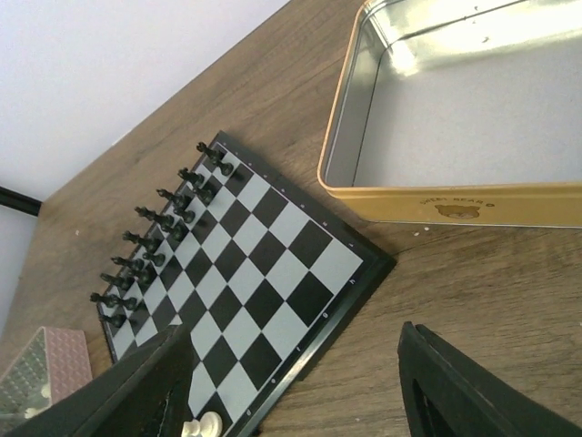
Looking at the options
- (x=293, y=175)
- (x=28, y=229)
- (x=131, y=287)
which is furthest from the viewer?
(x=28, y=229)

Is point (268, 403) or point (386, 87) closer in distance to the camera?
point (268, 403)

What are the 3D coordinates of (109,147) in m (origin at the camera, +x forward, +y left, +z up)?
(0.720, 0.367, 0.144)

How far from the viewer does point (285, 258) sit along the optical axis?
300mm

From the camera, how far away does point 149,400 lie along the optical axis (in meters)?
0.07

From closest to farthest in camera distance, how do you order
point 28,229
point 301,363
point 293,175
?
point 301,363 < point 293,175 < point 28,229

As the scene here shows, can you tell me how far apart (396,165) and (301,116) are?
13.8 centimetres

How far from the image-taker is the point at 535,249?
210 mm

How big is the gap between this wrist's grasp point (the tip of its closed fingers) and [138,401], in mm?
41

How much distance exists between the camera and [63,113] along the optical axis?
64.0cm

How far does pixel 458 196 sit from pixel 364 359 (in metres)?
0.13

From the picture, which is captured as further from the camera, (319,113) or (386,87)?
(319,113)

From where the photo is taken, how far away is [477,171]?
0.804 feet

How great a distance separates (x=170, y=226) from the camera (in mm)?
415

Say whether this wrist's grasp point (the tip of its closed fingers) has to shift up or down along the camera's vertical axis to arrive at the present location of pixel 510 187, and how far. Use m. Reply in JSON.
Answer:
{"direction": "up", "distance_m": 0.050}

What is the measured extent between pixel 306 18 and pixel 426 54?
20.2 centimetres

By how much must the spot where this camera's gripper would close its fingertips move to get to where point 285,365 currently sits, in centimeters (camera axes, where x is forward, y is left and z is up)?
(16.7, 0.4, -7.4)

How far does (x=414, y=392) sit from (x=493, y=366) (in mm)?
148

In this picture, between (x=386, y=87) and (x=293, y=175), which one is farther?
(x=293, y=175)

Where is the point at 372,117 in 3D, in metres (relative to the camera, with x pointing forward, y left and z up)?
(0.317, -0.074, 0.090)

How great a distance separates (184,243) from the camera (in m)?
0.39

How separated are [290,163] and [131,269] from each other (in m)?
0.22

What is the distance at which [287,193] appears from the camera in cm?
32.8

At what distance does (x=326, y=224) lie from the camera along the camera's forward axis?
0.29 m

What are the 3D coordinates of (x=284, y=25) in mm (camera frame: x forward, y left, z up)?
(471, 7, 257)

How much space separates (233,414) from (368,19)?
1.124ft

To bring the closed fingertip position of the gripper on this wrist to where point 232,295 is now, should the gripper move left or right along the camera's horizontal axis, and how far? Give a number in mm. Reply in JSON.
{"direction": "left", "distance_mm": 53}
